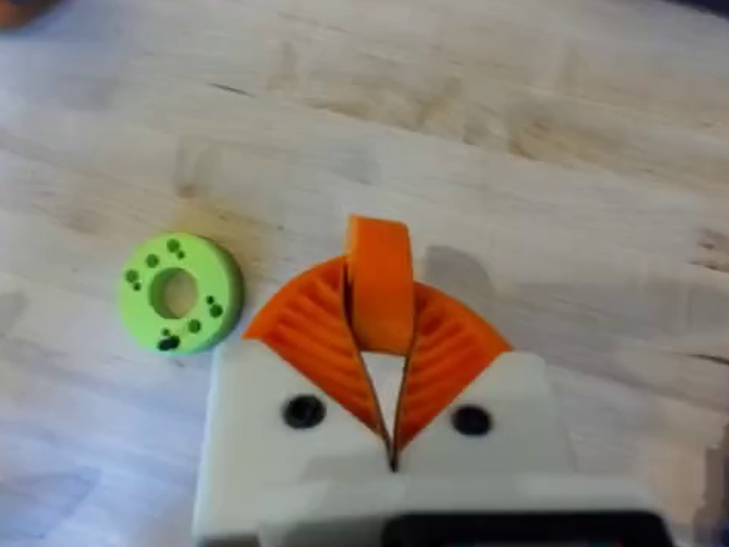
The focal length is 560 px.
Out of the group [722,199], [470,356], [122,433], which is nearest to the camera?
[470,356]

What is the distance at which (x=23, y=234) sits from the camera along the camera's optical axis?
0.452 metres

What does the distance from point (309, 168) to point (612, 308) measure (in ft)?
0.785

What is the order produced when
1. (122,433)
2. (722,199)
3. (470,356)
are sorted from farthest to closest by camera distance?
(122,433) > (722,199) > (470,356)

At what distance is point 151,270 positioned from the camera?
16.29 inches

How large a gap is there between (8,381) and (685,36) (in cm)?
56.4

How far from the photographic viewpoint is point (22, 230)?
0.453 metres

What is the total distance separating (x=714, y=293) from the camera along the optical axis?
375mm

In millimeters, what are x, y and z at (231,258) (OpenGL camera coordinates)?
(-98, 12, -423)

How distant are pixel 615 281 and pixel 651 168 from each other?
0.083 meters

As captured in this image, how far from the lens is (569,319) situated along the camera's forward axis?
1.271 feet

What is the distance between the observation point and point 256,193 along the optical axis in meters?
0.427

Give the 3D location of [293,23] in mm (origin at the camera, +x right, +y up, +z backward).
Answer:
(-54, 192, -431)

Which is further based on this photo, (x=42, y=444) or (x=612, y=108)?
(x=42, y=444)

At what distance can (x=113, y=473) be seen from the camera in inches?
16.86

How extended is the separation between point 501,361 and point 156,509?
359 mm

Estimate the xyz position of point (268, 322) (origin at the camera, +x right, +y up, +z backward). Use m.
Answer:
(-0.028, -0.015, -0.169)

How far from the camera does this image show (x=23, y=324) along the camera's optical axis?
447mm

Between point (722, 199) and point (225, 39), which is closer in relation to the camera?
point (722, 199)

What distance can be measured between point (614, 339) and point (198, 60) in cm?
37.2

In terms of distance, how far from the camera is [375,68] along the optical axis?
16.53 inches

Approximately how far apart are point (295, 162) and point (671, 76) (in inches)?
10.88
